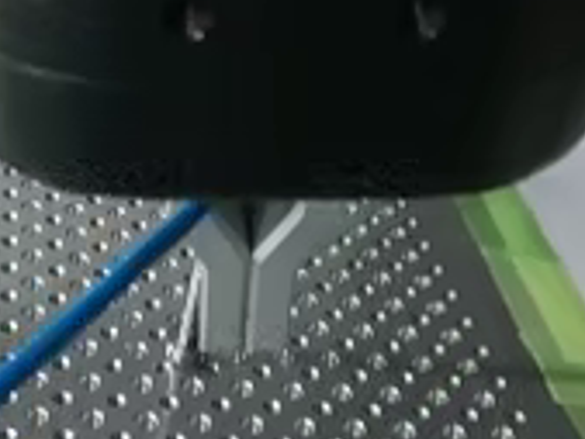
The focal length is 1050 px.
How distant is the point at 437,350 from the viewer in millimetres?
457

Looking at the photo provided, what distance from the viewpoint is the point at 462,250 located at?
53.0 centimetres

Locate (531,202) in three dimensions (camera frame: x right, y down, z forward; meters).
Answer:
(0.129, -0.009, 0.596)

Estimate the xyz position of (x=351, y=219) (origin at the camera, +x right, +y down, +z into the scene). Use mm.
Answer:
(29, 0, 531)

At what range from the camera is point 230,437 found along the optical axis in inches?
14.93

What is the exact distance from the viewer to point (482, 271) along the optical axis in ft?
1.698

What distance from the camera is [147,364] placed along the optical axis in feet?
1.317

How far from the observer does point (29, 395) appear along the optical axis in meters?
0.372

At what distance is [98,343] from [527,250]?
241 millimetres

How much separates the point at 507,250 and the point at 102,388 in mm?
241

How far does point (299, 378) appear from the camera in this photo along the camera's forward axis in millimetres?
416

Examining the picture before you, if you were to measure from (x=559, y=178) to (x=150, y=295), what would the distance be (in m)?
0.292

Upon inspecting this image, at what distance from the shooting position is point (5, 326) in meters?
0.403

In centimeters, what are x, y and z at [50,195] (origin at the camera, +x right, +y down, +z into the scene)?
(-11.4, -1.2, 49.0)

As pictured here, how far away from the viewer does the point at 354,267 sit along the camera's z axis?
1.629ft
